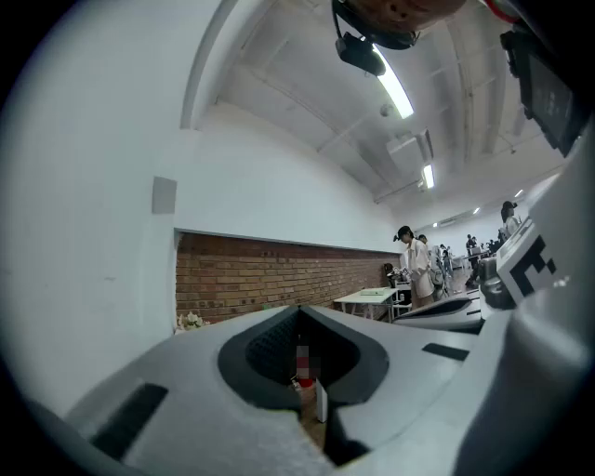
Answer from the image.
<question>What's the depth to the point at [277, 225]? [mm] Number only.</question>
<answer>1286</answer>
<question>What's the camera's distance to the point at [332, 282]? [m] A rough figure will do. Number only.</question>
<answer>1.75</answer>
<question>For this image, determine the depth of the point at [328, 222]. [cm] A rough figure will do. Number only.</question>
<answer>182</answer>
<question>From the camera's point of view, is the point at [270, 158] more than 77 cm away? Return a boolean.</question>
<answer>true</answer>
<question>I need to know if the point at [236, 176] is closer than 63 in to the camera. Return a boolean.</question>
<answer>true</answer>
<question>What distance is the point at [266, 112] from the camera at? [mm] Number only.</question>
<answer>1561</answer>
